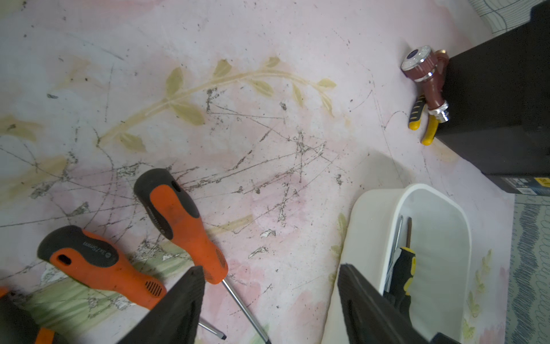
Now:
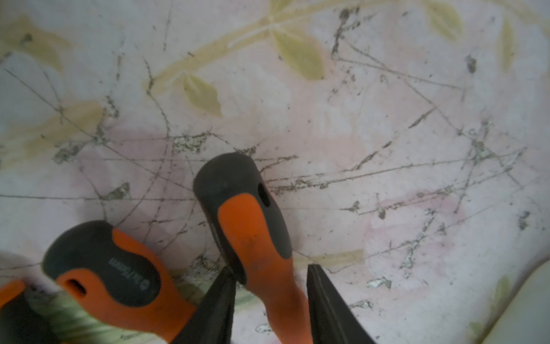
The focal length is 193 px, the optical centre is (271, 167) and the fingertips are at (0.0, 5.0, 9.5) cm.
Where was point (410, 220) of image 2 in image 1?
[275, 191]
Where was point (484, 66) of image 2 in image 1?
[290, 106]
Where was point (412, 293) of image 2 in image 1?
[290, 236]
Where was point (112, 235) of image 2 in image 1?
[82, 230]
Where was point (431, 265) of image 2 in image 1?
[296, 215]
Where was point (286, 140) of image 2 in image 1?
[190, 159]
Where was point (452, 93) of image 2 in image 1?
[278, 120]
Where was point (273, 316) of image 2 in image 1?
[199, 261]
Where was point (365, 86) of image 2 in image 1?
[229, 124]
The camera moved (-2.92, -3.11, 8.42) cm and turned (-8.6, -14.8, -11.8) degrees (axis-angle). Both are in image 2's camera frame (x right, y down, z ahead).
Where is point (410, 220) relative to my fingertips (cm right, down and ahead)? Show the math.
Same point in image 1: (275, 191)
Lens distortion: small
Without the rotation = (275, 191) rotated by (8.6, 14.8, 11.8) degrees = (324, 168)
Parallax in x = 324 - 410 = -86 px
Pixels from centre = 324 - 271 = 53 px
Depth = (focal length * move right - pixels from centre * move ahead) / parallax = (193 * (-2.92) - 53 * 8.42) / (-86) = (-563.56 - 446.26) / (-86) = -1009.82 / (-86) = 11.7 cm
Right of the camera: about 8.5 cm
Down from the camera: about 3.0 cm
Offset = (right, down, depth) - fingertips = (8.5, 3.0, 11.7) - (0.0, 5.0, 9.5) = (8.5, -2.0, 2.2) cm
Between the fingers? no
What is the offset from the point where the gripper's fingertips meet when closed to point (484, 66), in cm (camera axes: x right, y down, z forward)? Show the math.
Same point in image 1: (290, 106)
Lens distortion: small
Without the rotation = (290, 106) rotated by (8.6, 14.8, 11.8) degrees = (363, 78)
Parallax in x = 363 - 484 = -121 px
Pixels from centre = 363 - 271 = 92 px
Depth = (focal length * move right - pixels from centre * move ahead) / parallax = (193 * (-2.92) - 92 * 8.42) / (-121) = (-563.56 - 774.64) / (-121) = -1338.2 / (-121) = 11.1 cm
Right of the camera: about 12.3 cm
Down from the camera: about -5.5 cm
Offset = (right, down, depth) - fingertips = (12.3, -5.5, 11.1) - (0.0, 5.0, 9.5) = (12.3, -10.5, 1.6) cm
Between the fingers? no
